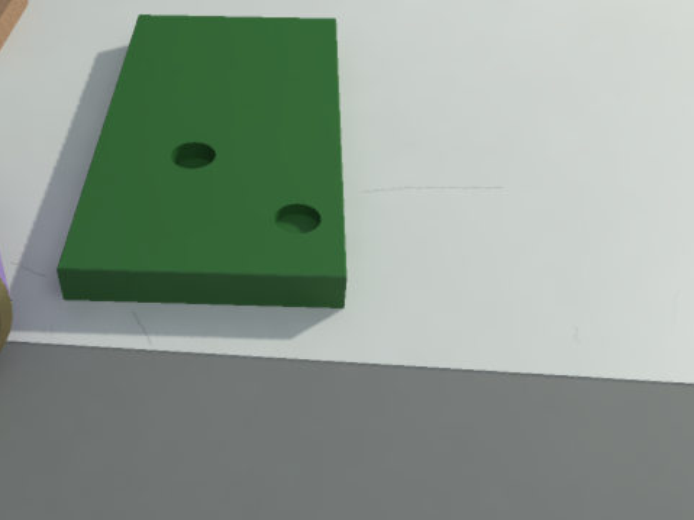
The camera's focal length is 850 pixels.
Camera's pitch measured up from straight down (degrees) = 47
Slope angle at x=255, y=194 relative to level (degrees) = 0
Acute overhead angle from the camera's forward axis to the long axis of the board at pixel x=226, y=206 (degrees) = 5
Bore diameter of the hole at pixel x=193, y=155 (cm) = 2
